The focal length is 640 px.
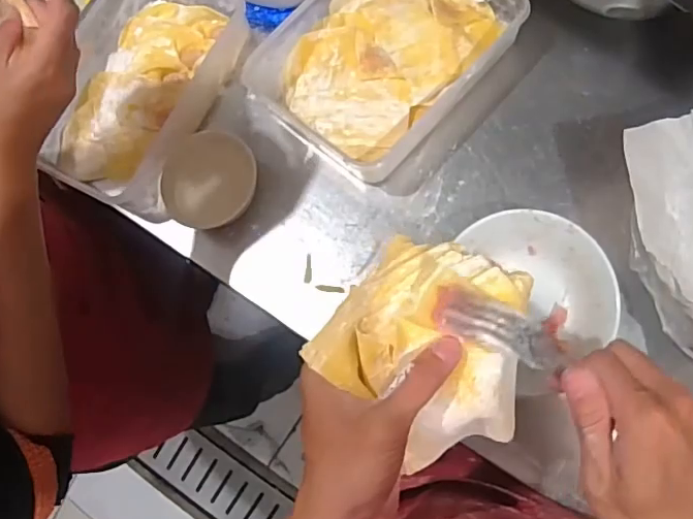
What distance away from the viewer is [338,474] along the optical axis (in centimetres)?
31.0

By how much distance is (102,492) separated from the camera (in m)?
1.447

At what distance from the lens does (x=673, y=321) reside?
0.465 m

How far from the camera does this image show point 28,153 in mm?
373

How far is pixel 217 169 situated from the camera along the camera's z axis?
0.596 m

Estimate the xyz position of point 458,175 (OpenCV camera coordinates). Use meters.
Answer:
(0.104, -0.079, 0.587)

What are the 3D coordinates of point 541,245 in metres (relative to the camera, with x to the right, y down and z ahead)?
(0.168, -0.014, 0.535)

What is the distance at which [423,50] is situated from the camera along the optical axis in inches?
22.70

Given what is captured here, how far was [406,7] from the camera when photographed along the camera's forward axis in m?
0.588

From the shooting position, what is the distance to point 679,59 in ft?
2.057

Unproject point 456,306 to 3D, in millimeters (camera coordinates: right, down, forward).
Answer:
(53, 22, 305)

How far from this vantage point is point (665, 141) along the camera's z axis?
0.473 metres
